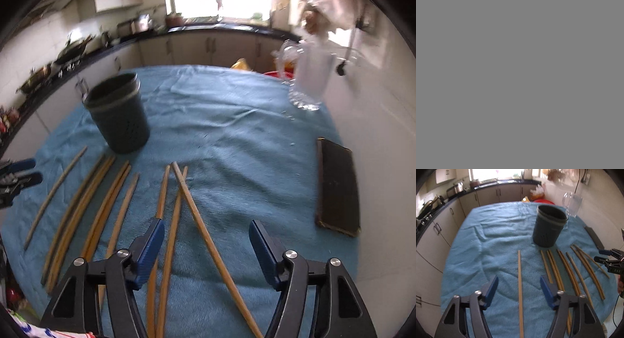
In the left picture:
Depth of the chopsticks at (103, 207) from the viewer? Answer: The camera is 0.167 m from the chopsticks at (103, 207).
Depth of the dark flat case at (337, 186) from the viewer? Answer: The camera is 0.172 m from the dark flat case at (337, 186).
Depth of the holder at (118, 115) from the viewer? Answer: The camera is 0.174 m from the holder at (118, 115).
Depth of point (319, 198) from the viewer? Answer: The camera is 0.167 m from point (319, 198).
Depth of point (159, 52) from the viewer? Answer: The camera is 1.199 m from point (159, 52).
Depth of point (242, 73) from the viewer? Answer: The camera is 0.392 m from point (242, 73).
